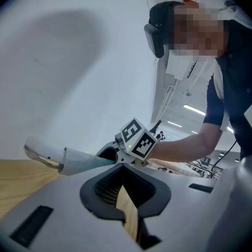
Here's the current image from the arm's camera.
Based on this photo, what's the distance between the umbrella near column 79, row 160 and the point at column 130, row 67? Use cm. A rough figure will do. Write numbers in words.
fifty-seven centimetres
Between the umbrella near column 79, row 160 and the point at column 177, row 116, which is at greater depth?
the point at column 177, row 116
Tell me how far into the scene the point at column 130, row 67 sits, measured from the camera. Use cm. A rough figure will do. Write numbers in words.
forty-three centimetres
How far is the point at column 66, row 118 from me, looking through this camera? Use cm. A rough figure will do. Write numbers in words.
twenty centimetres
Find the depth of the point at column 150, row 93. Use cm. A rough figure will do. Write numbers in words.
one hundred fifty-five centimetres
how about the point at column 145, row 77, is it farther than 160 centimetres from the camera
no
